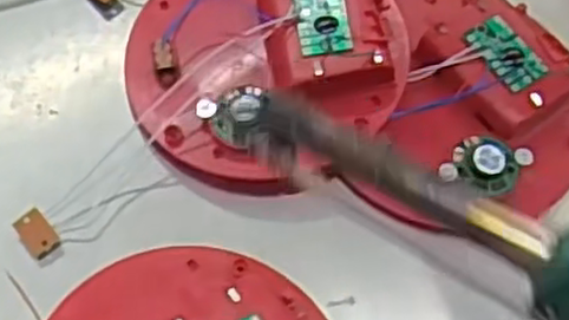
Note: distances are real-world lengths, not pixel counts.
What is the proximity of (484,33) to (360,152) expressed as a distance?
0.180 m

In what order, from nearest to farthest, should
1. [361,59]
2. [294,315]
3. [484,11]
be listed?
1. [294,315]
2. [361,59]
3. [484,11]

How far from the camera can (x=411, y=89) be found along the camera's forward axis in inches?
15.17

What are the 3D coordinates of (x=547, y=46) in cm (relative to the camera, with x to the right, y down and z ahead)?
(11.6, -5.0, 38.8)

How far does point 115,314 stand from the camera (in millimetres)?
328

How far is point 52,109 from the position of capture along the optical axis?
0.376 meters

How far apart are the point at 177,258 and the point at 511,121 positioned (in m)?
0.153

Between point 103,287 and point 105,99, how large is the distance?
0.091m

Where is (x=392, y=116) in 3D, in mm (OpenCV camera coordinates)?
(45, -18, 367)

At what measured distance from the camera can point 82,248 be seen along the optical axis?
352mm

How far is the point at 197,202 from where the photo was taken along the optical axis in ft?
1.197

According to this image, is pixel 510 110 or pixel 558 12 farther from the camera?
pixel 558 12

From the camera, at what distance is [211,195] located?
14.43 inches

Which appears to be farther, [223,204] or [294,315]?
[223,204]

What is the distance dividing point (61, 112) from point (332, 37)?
123 millimetres

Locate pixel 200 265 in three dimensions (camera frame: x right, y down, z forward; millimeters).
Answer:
(-34, 42, 341)

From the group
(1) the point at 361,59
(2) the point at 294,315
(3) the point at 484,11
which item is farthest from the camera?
(3) the point at 484,11

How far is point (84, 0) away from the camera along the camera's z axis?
408 millimetres

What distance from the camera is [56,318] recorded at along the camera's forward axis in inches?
12.74

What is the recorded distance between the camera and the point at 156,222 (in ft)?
1.184

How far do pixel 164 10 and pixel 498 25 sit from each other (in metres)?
0.152

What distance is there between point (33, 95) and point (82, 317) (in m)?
0.110
